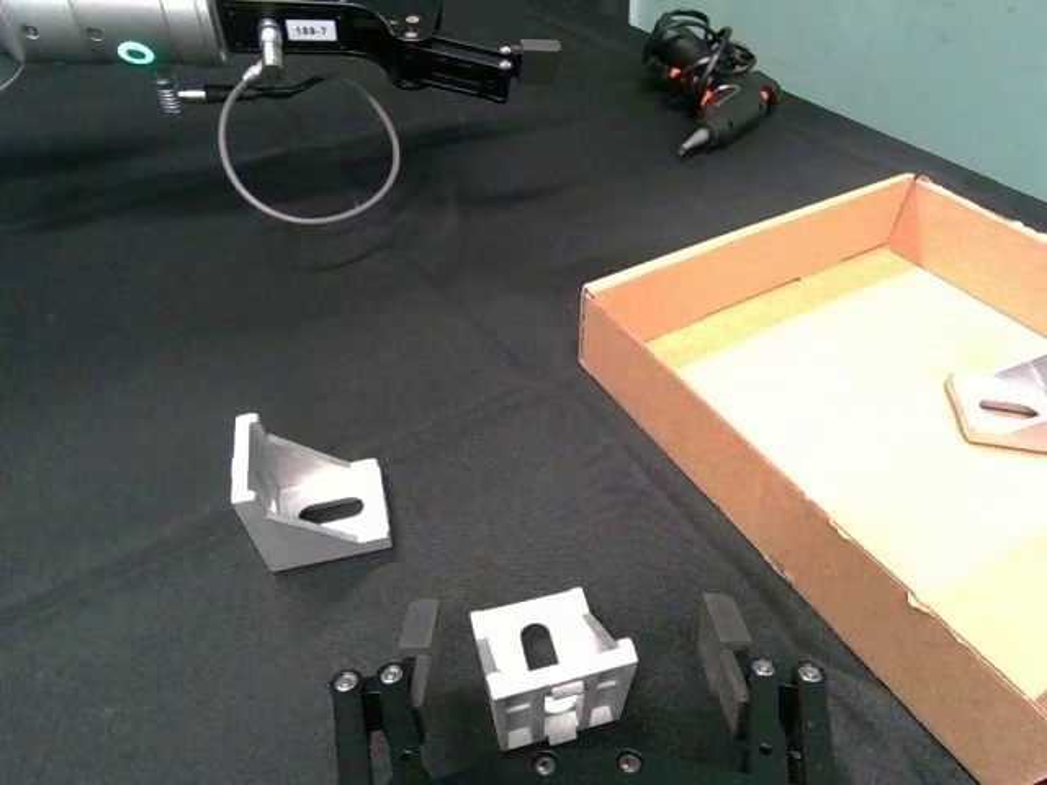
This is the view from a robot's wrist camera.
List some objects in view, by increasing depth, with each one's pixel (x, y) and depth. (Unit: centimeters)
1. silver metal corner bracket: [589, 684], 14.9 cm
2. silver metal corner bracket: [300, 506], 22.0 cm
3. silver metal corner bracket: [1005, 406], 25.6 cm
4. brown cardboard box: [795, 367], 27.9 cm
5. black electric screwdriver: [732, 108], 43.3 cm

